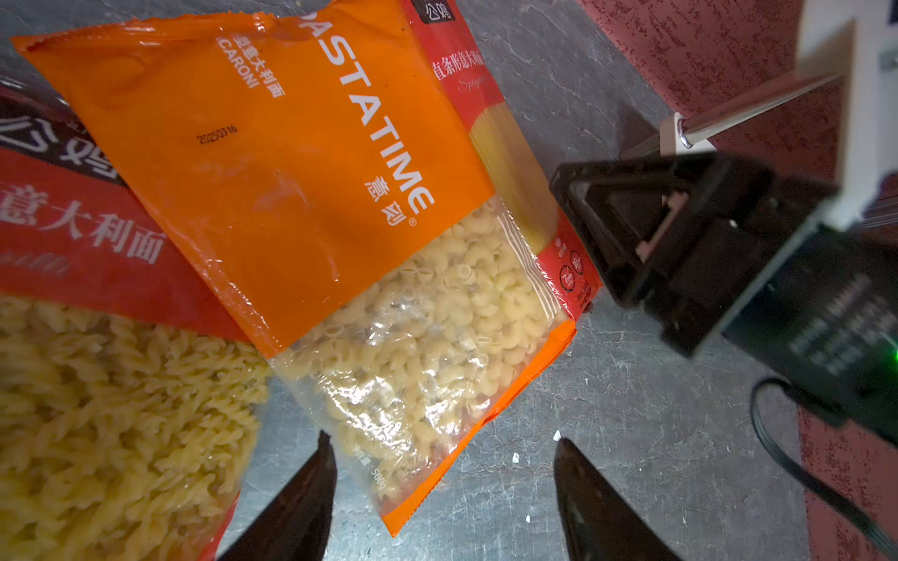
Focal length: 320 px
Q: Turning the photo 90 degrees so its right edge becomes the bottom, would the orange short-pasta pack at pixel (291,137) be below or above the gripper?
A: above
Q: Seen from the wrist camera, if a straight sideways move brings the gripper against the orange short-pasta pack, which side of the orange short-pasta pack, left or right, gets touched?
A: right
